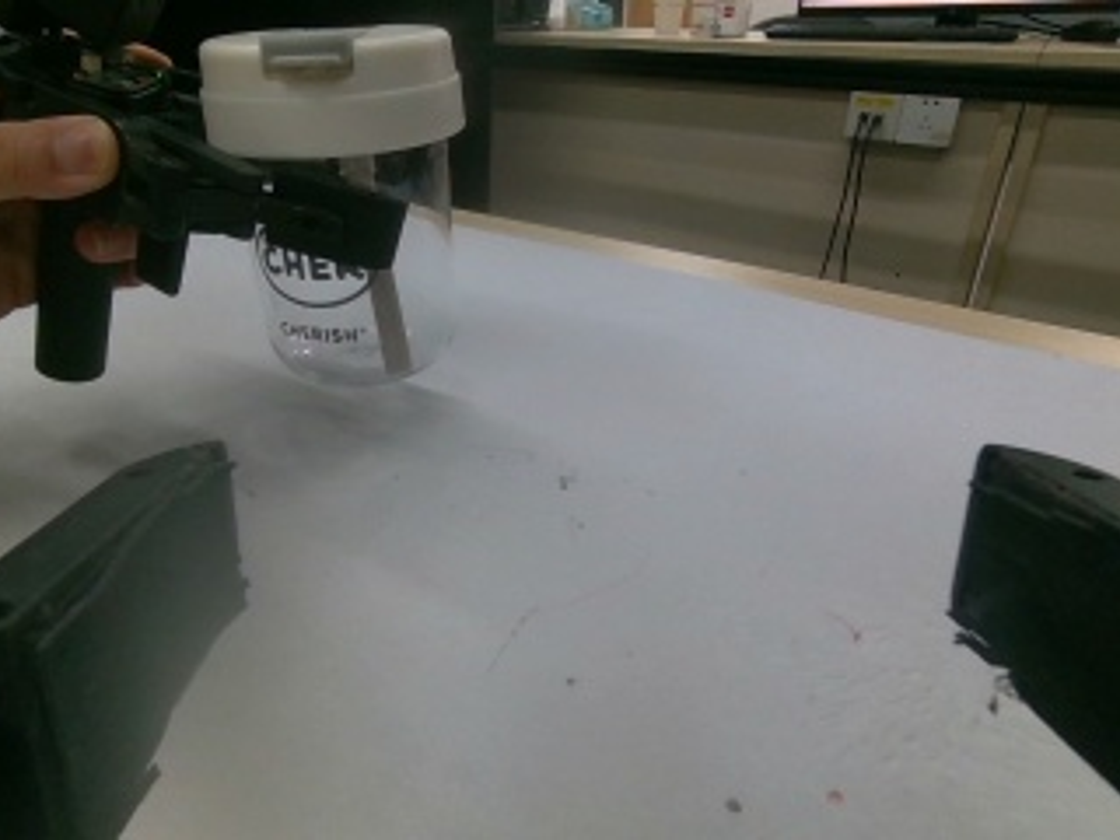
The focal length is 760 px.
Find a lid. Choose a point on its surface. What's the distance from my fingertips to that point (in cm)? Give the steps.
Where the fingertips would meet: pixel (584, 463), depth ≈ 11.2 cm
Lid: pixel (309, 92), depth ≈ 21.8 cm
Ahead = object depth - fingertip depth = 21.8 - 11.2 = 10.6 cm
Right of the fingertips ≈ -7.0 cm
Down from the fingertips ≈ -10.0 cm
Straight-line distance = sqrt(ahead^2 + right^2 + down^2) = sqrt(10.6^2 + (-7.0)^2 + (-10.0)^2) = 16.2 cm
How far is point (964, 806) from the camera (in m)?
0.156
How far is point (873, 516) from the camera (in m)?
0.243
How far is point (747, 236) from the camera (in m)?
1.499
